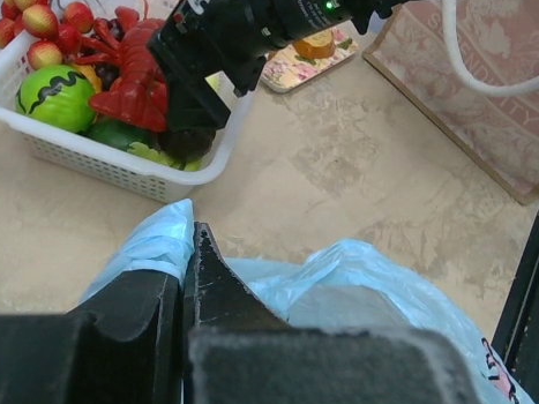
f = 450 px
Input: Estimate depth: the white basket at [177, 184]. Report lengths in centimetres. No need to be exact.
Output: Roughly 45 cm from the viewpoint.
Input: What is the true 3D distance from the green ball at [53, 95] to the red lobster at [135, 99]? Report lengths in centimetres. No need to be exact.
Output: That's roughly 8 cm.
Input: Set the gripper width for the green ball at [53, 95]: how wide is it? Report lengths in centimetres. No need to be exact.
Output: It's about 7 cm across.
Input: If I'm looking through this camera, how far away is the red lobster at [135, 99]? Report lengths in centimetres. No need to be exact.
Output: The depth is 45 cm.
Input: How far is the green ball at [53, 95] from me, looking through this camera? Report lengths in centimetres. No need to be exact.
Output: Somewhere near 44 cm.
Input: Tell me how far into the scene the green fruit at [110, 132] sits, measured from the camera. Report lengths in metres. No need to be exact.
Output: Estimated at 0.47 m.
